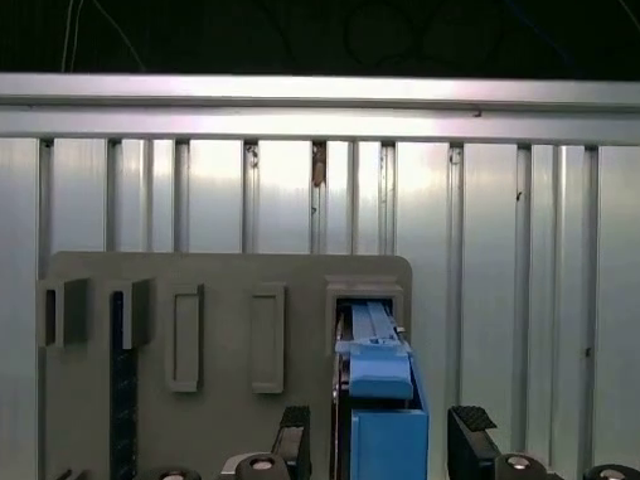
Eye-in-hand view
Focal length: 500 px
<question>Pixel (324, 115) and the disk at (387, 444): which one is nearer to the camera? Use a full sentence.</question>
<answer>Of the disk at (387, 444) and pixel (324, 115), the one nearer the lens is the disk at (387, 444).</answer>
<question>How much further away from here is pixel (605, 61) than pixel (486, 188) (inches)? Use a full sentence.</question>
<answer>The front-to-back separation from pixel (486, 188) back to pixel (605, 61) is 31.1 in.</answer>
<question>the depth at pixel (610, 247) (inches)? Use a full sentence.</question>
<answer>The distance between the lens and pixel (610, 247) is 11.2 in.</answer>
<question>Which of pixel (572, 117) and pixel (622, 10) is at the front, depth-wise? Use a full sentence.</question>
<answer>In this photo, of pixel (572, 117) and pixel (622, 10), the one closer to the camera is pixel (572, 117).</answer>
